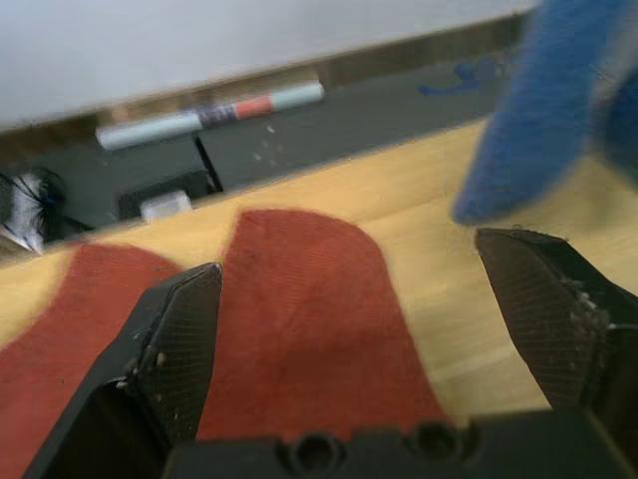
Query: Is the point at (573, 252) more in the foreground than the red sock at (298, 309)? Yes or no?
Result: Yes
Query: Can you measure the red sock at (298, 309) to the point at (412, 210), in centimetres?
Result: 7.7
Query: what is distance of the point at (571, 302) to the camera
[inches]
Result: 2.6
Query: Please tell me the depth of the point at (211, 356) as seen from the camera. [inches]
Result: 3.6
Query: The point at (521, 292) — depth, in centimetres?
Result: 8.5
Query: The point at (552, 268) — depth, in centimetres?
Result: 7.3
